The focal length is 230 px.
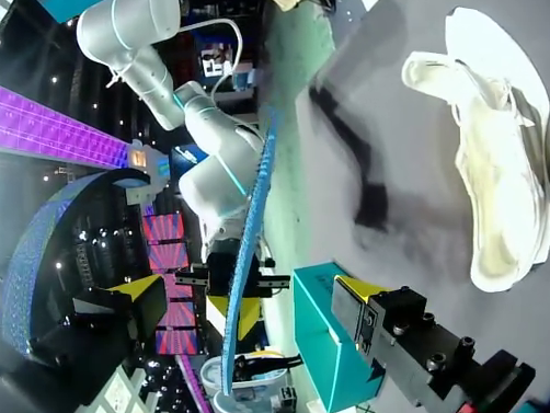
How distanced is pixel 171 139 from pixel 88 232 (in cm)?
357.4

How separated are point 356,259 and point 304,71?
2646 millimetres

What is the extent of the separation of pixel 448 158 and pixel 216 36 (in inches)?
214.58

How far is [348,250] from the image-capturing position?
61.6 cm

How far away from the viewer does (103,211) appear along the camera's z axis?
468.4 cm

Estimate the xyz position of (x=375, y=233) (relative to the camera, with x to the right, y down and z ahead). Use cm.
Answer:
(22.4, 6.2, 48.3)

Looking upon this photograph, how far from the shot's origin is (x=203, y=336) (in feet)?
19.688

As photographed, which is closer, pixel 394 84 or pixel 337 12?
pixel 394 84

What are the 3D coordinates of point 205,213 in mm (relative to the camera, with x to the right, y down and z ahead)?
(-118, 12, 382)

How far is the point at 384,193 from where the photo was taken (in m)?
0.438

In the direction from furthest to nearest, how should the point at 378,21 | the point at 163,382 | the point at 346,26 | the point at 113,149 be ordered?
the point at 163,382 → the point at 113,149 → the point at 346,26 → the point at 378,21

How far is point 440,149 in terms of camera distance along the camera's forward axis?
0.887ft

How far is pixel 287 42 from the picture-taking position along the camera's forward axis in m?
2.811

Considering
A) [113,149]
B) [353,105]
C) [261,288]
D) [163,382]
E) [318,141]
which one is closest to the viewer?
[261,288]

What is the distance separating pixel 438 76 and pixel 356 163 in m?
0.407

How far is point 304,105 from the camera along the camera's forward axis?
797 millimetres

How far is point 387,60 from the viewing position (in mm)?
329

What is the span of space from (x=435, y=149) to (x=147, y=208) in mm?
6941

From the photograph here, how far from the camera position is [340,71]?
50.2cm

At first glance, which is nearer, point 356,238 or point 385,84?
point 385,84

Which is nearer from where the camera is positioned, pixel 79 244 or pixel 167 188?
pixel 79 244

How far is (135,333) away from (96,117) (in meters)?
6.487

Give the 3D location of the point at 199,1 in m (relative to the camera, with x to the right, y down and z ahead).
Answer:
(-1.436, -4.131, 3.122)
